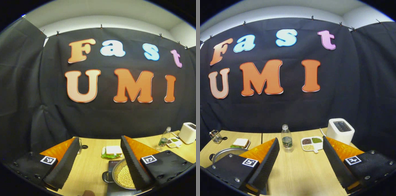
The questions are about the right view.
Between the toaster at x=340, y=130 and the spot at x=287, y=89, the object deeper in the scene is the spot at x=287, y=89.
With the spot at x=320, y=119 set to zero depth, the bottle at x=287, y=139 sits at -396 millimetres.
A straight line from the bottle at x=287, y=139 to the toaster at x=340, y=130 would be 299 millimetres long.
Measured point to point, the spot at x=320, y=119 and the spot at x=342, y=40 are 1018 millimetres apart.
